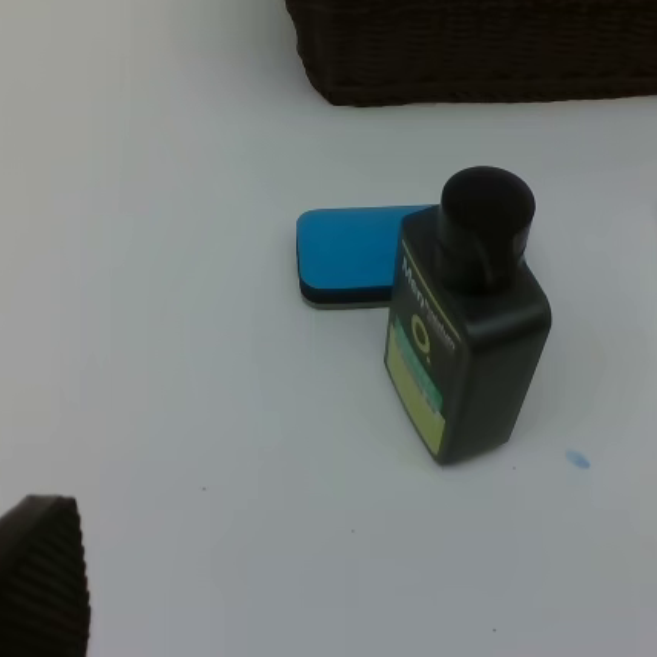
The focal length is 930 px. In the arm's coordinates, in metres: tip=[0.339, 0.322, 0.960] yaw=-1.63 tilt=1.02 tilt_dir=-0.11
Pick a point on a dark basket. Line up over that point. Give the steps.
Dark basket: at (530, 14)
Spot straight below the gripper: below the image
Error right in the image ~ 0.103 m
Error up in the image ~ 0.337 m
Image right, in the arm's axes = (cos(yaw), sin(yaw)) = (cos(-1.63), sin(-1.63)) = (-0.059, -0.998)
Image up, in the arm's axes = (-sin(yaw), cos(yaw)) = (0.998, -0.059)
Move = error right * image right + error up * image up = 0.103 * (-0.059, -0.998) + 0.337 * (0.998, -0.059) = (0.330, -0.123) m
New position = tip + move = (0.339, 0.322) + (0.330, -0.123) = (0.669, 0.199) m
Length of the move = sqrt(0.330**2 + (-0.123)**2) = 0.352 m
Lined up already (within 0.02 m)? 0.352 >= 0.02, so no
